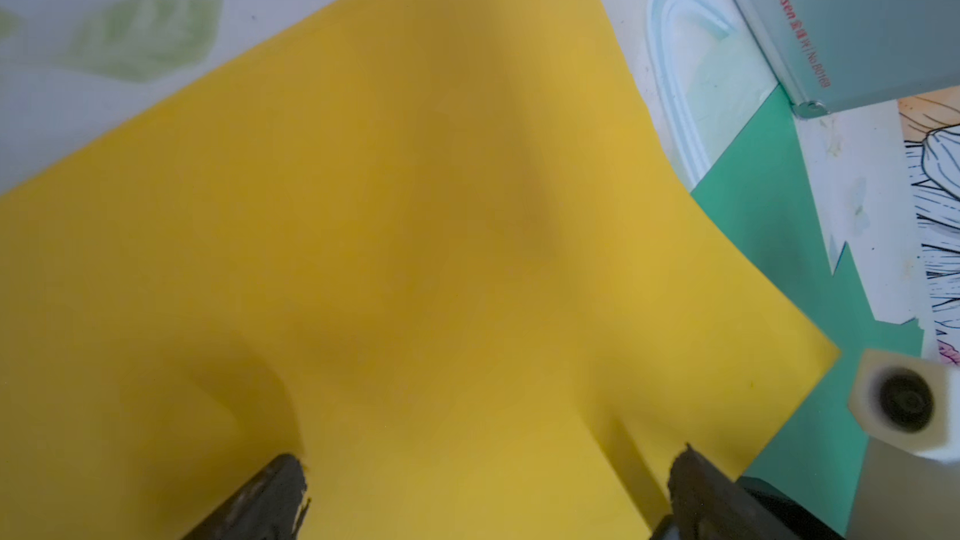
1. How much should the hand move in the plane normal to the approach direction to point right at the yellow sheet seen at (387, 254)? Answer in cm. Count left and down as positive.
+3.0, -3.9
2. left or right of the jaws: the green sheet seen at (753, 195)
right
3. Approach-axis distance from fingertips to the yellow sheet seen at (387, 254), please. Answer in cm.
3.7
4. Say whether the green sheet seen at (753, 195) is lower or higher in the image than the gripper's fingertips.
higher
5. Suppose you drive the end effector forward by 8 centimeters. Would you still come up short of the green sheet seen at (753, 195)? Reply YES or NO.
YES
